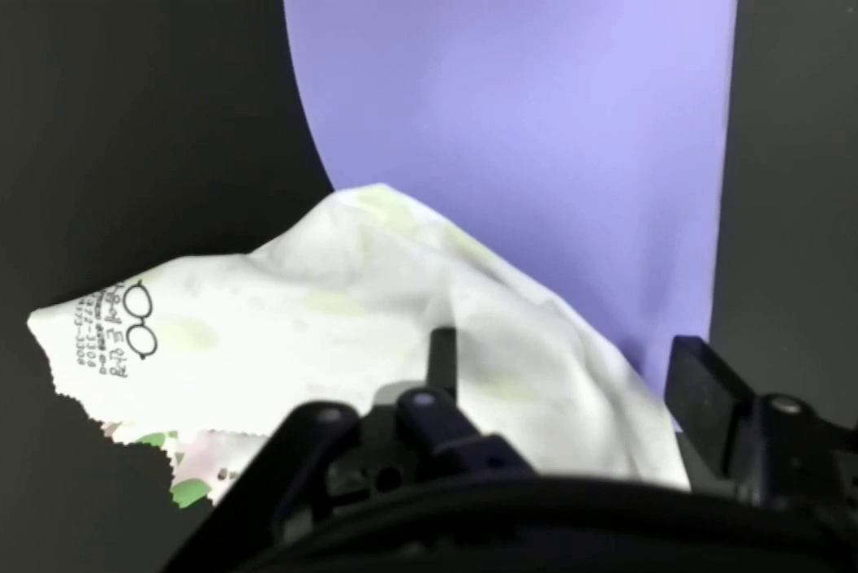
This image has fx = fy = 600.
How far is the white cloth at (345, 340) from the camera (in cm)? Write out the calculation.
Real size ≈ 16.8 cm
Edge pixels: (43, 348), (599, 335)
Size in the image = √((599 - 43)² + (348 - 335)²) = 556 px
Depth = focal length · real size / size in the image = 600 · 16.8 / 556 = 18.1 cm
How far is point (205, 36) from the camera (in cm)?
16.7
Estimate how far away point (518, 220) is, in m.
0.178
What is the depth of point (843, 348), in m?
0.185
